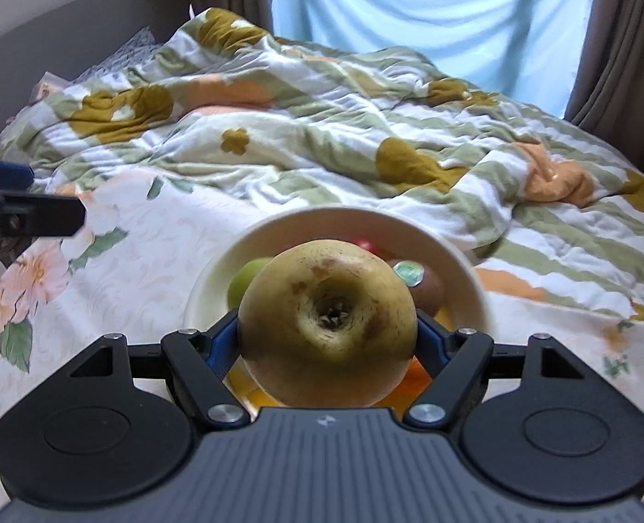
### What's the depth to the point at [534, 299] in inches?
15.6 inches

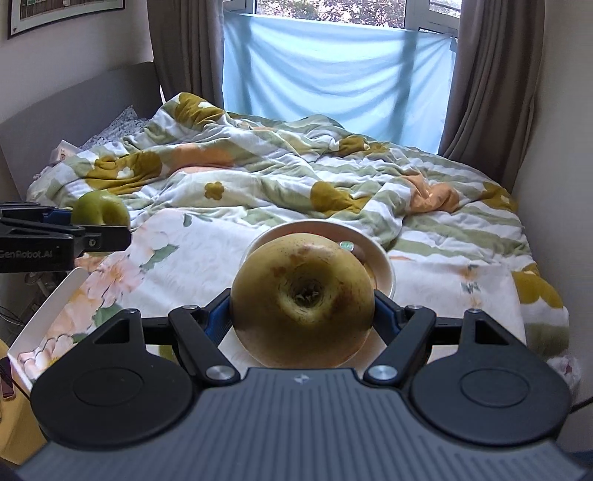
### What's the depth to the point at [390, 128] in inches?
54.2 inches

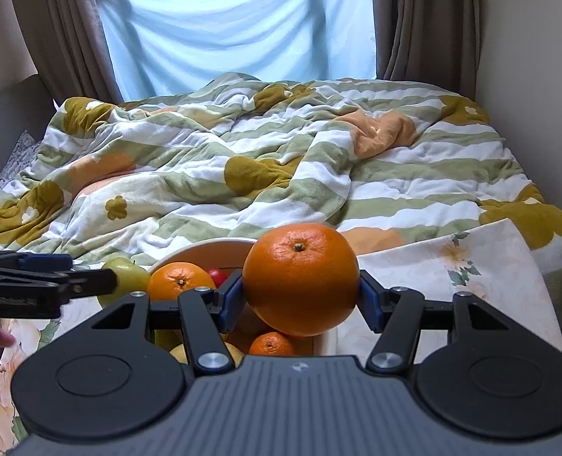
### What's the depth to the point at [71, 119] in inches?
31.9 inches

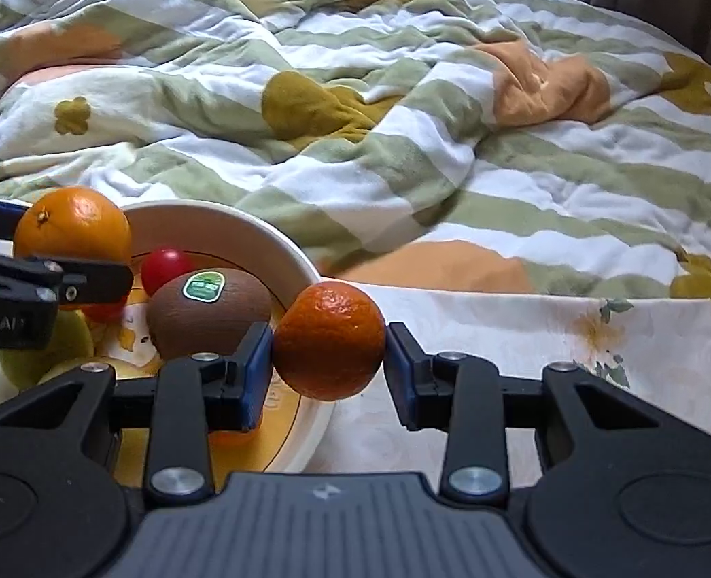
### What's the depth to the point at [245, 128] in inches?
24.1 inches

